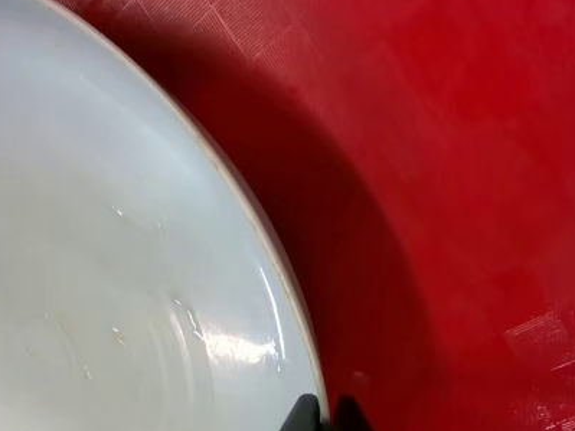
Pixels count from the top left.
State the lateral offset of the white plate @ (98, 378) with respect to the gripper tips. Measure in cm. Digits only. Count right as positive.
-6.2
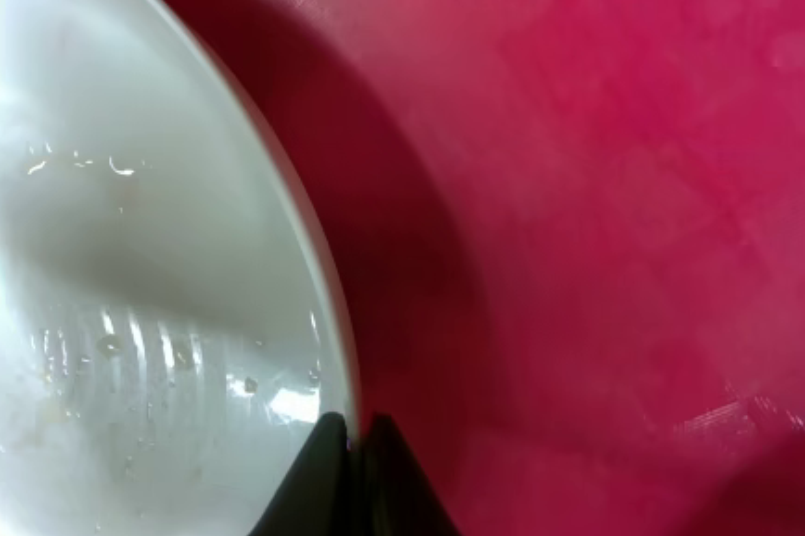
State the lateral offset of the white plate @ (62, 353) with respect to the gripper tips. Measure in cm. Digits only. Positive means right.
-6.4
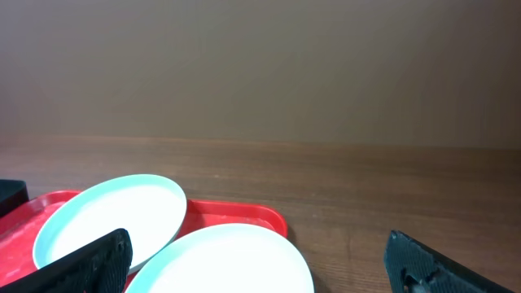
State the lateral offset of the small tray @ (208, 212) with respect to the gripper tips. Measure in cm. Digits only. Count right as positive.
-7.5
